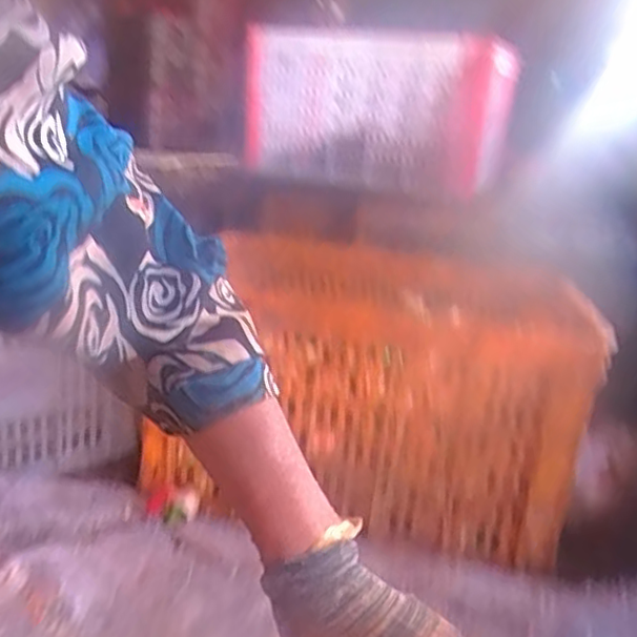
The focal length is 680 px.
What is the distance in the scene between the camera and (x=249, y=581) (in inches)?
28.17

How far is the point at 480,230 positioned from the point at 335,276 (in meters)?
0.360

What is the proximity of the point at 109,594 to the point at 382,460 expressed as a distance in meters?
0.312

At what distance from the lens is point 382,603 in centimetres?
33.4

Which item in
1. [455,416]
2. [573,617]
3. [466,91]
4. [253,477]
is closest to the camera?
[253,477]

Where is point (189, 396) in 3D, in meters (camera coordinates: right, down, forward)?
(-0.070, 0.043, 0.367)

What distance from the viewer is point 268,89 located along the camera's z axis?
1418mm

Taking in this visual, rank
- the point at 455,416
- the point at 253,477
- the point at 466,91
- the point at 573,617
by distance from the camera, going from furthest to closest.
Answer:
the point at 466,91, the point at 455,416, the point at 573,617, the point at 253,477

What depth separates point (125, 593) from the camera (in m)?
0.666

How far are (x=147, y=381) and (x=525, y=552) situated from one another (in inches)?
21.05

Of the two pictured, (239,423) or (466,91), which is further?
(466,91)

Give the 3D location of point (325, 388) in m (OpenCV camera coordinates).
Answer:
(0.008, 0.079, 0.768)

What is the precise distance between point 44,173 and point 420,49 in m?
1.139

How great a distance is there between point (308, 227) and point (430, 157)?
308 millimetres

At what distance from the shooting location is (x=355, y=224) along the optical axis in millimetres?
1364

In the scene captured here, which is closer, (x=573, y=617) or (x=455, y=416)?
(x=573, y=617)

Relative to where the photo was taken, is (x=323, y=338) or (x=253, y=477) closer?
(x=253, y=477)

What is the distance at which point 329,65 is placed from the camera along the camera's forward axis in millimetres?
1350

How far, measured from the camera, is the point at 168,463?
0.793 meters

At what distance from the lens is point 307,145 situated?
1.404 m

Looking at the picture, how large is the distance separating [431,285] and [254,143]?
66.5cm

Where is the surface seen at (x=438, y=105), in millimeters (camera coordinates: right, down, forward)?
(224, -395, 1255)

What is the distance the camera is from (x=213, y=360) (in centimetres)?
36.8
